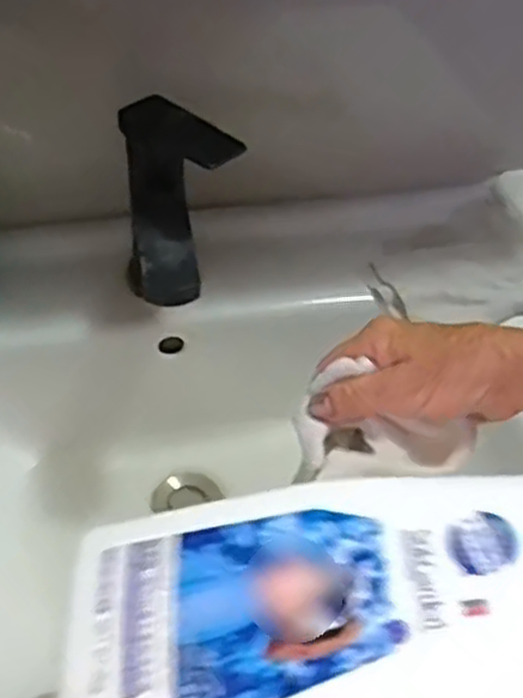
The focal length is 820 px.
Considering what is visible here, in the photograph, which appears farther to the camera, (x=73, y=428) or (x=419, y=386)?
(x=73, y=428)

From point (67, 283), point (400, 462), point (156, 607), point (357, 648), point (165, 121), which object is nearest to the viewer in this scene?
point (357, 648)

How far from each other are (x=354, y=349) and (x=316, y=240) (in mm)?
337

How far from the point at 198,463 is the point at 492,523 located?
0.417 metres

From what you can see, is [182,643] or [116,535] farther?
[116,535]

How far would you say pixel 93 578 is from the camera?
390mm

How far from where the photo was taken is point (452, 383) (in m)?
0.418

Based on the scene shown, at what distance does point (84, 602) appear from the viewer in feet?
1.263

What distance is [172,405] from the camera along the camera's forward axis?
71.8 cm

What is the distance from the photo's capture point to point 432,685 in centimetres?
32.6

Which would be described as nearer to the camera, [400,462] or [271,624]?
[271,624]

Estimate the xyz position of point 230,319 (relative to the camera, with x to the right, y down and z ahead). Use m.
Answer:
(-0.026, -0.026, 0.701)

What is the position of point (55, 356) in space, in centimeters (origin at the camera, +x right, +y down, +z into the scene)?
(-17.2, 0.5, 69.0)

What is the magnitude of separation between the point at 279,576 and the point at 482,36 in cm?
86.8

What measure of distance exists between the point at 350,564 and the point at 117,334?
392 mm

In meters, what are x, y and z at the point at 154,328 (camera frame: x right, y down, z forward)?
(-0.090, -0.018, 0.699)

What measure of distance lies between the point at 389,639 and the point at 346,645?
0.017 meters

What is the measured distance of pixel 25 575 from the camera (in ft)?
2.203

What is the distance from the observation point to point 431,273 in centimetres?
73.7

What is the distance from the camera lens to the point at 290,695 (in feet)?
1.099

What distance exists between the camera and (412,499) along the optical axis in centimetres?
36.1

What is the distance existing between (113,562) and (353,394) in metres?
0.146

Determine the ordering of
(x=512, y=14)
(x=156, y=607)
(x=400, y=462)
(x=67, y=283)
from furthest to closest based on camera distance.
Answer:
(x=512, y=14) > (x=67, y=283) > (x=400, y=462) > (x=156, y=607)
